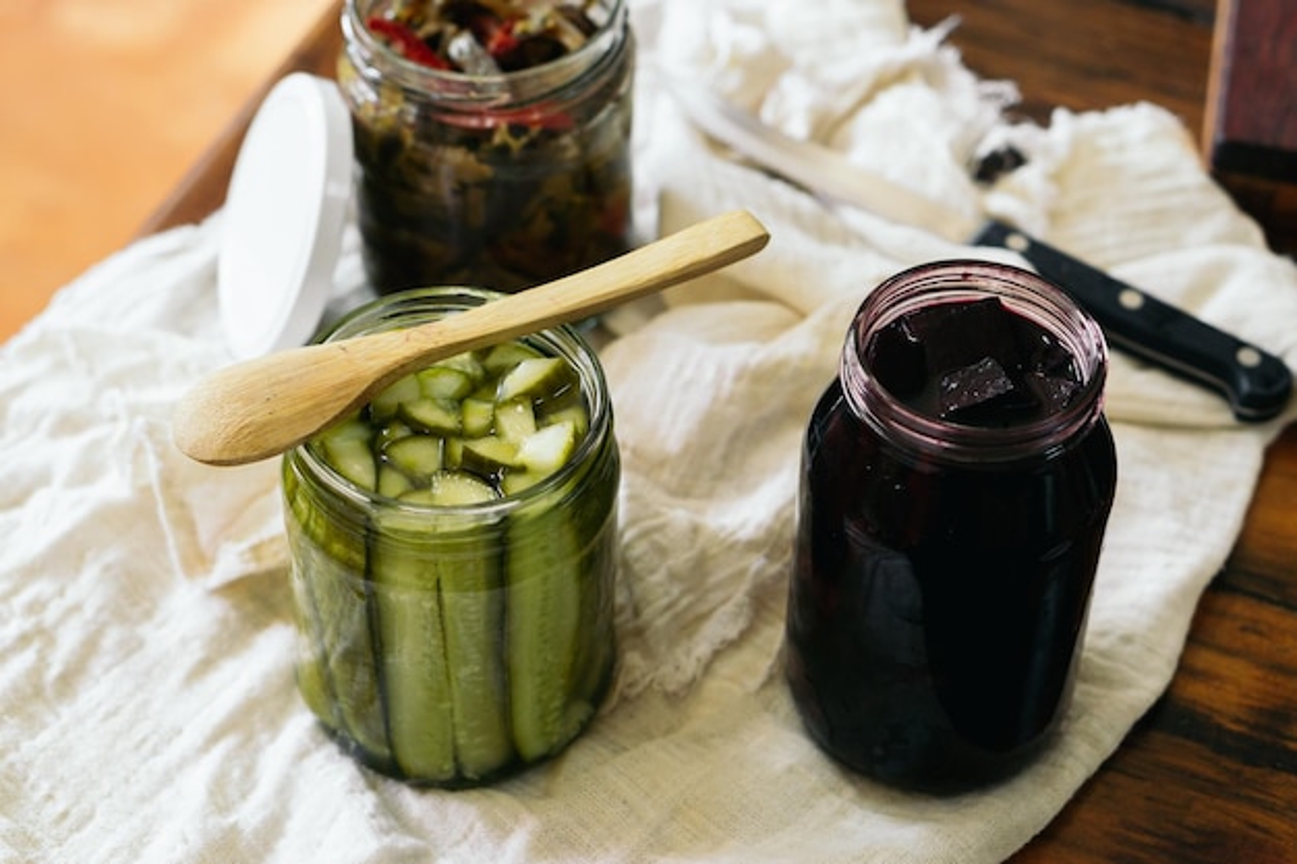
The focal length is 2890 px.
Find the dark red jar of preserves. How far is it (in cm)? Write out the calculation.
Location: (949, 527)
Endpoints: (912, 788), (991, 266)
Span in pixels = sqrt((991 - 912)^2 + (788 - 266)^2) = 528 px
Real span ≈ 13.2 cm
Depth = focal length * real span / span in pixels = 2890 * 13.2 / 528 = 72.2 cm
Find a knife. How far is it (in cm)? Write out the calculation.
Location: (1072, 274)
Endpoints: (668, 81), (1289, 392)
Span in pixels = sqrt((1289 - 668)^2 + (392 - 81)^2) = 695 px
Real span ≈ 21.3 cm
Depth = focal length * real span / span in pixels = 2890 * 21.3 / 695 = 88.6 cm
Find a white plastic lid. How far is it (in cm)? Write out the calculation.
Location: (284, 216)
Endpoints: (257, 355), (311, 75)
Span in pixels = sqrt((311 - 257)^2 + (355 - 75)^2) = 285 px
Real span ≈ 8.6 cm
Depth = focal length * real span / span in pixels = 2890 * 8.6 / 285 = 87.2 cm
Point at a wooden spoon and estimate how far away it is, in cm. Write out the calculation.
Location: (380, 359)
Endpoints: (173, 434), (761, 226)
Span in pixels = sqrt((761 - 173)^2 + (434 - 226)^2) = 624 px
Real span ≈ 15.6 cm
Depth = focal length * real span / span in pixels = 2890 * 15.6 / 624 = 72.2 cm
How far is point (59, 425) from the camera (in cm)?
86.4
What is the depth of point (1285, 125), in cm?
90.9
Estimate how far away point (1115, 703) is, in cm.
79.4
